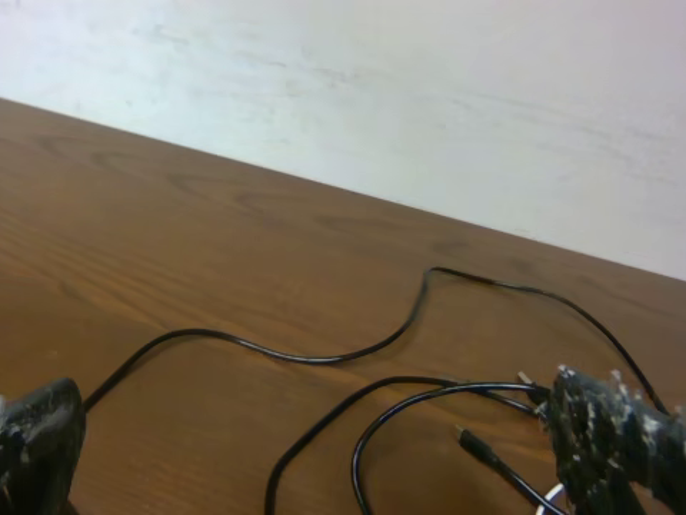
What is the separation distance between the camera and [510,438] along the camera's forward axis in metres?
0.321

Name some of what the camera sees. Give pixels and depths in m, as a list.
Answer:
- plug [479, 447]: 0.301 m

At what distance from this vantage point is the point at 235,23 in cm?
54.2

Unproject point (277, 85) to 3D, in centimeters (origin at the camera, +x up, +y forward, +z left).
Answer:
(21.1, 56.3, 8.0)

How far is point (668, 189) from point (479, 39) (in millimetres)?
264

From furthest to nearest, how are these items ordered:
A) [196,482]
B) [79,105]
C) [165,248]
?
[79,105] > [165,248] > [196,482]

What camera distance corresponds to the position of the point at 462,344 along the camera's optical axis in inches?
15.57

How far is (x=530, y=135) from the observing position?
1.746 feet

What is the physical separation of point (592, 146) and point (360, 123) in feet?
0.839

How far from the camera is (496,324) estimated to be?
0.430 m

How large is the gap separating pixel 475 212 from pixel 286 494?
1.399ft

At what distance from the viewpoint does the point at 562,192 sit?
55.4cm

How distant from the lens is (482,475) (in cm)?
29.1

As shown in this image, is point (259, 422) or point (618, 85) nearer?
point (259, 422)

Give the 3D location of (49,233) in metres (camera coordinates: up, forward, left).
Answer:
(0.022, 0.409, 0.274)

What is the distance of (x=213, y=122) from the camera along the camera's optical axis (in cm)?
60.4

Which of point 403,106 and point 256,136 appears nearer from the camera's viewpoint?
point 403,106

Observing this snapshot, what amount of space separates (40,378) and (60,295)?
3.36 inches
